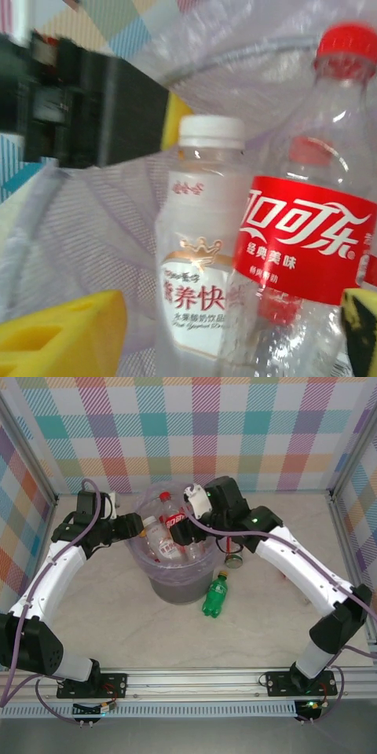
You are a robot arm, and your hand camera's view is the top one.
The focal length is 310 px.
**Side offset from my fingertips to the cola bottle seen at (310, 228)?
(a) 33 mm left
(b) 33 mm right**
b

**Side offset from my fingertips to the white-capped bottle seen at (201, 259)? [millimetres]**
16 mm left.

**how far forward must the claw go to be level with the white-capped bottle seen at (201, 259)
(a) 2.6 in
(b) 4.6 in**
a

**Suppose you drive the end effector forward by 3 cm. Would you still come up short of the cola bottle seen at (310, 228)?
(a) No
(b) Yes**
b

